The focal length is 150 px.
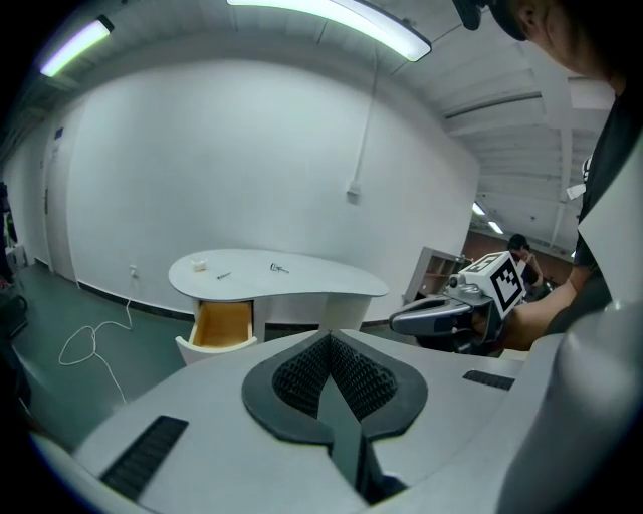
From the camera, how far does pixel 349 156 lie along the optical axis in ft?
3.443

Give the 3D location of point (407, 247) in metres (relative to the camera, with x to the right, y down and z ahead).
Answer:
(0.858, -0.086, 1.466)

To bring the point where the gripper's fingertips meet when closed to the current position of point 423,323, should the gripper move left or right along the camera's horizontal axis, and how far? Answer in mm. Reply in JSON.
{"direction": "right", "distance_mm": 112}

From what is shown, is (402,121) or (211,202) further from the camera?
(402,121)

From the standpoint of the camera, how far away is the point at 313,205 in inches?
43.18

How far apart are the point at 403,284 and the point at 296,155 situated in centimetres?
165.7

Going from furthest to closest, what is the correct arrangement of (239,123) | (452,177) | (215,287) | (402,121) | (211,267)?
(452,177) → (402,121) → (239,123) → (211,267) → (215,287)

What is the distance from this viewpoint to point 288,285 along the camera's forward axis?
2.233 feet

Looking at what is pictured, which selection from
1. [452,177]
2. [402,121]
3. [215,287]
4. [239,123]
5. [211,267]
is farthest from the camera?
[452,177]

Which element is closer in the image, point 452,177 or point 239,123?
point 239,123

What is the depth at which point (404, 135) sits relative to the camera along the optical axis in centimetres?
109.8

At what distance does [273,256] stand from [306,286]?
1.364ft

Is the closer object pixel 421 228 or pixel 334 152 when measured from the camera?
pixel 334 152

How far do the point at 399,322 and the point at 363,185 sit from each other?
1.199 m

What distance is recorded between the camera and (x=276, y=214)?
1.043 metres

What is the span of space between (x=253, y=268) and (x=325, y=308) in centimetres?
55.6

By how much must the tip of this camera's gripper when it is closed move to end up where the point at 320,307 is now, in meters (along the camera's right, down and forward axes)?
(-0.043, 0.437, 1.276)

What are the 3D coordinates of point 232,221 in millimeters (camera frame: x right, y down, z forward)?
(-651, -244, 966)

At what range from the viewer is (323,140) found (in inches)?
37.94

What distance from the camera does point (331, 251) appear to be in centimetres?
124.3

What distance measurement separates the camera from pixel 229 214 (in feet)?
3.105

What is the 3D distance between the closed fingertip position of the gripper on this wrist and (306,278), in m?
0.704

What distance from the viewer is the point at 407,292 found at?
64.71 inches

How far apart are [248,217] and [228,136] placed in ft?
1.986

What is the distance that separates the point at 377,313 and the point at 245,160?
1.911 metres

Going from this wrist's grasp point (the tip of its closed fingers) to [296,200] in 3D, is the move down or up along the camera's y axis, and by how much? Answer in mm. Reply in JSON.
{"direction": "up", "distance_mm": 456}

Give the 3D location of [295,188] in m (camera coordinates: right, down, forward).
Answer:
(-0.207, -0.485, 1.024)
